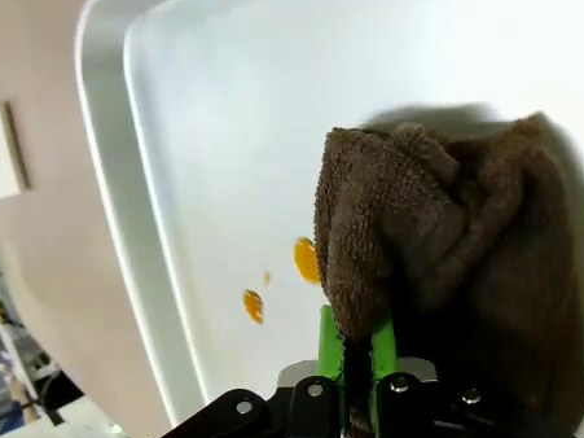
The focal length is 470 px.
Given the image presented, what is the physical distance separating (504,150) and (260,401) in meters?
0.084

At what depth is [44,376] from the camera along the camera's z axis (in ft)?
7.127

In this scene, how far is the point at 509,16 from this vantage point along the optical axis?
112mm

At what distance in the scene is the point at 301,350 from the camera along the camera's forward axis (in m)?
0.225

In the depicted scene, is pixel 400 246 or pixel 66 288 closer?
pixel 400 246

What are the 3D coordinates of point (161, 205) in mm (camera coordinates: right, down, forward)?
(-77, -8, 273)

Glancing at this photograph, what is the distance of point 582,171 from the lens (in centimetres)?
11.3

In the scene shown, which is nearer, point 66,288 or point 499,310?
point 499,310

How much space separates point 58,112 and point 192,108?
0.637ft

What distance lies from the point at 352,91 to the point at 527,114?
61 millimetres

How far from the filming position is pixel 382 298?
0.119 meters

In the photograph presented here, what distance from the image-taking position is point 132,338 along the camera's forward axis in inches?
15.36

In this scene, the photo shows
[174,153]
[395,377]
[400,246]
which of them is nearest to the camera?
[395,377]

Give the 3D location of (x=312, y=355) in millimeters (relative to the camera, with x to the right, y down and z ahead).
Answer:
(10, 66, 221)

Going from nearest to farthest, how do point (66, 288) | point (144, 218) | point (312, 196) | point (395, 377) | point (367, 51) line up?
point (395, 377), point (367, 51), point (312, 196), point (144, 218), point (66, 288)

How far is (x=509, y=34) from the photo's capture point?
114 millimetres

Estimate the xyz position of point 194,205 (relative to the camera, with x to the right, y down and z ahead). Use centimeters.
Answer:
(-5.2, -0.7, 24.8)

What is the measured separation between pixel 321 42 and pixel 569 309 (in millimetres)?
118

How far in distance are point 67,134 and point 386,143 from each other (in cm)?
31.0

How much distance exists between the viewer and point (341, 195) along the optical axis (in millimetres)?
125

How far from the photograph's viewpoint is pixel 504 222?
0.111 meters

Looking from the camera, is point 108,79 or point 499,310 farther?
point 108,79

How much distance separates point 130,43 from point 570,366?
0.255 metres
